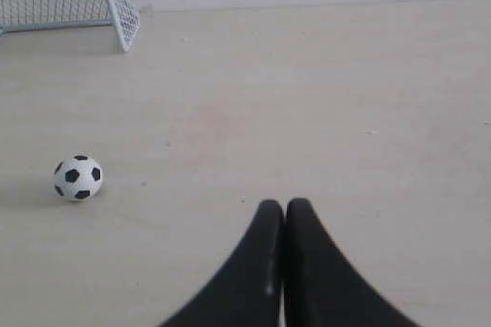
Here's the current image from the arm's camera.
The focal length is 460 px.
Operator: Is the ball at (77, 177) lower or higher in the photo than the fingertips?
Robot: higher
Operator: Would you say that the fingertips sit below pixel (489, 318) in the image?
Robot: no
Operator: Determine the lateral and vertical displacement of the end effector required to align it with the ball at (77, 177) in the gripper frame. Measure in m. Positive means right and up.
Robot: (-0.156, -0.100)
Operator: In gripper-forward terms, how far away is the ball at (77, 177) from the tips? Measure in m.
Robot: 0.214
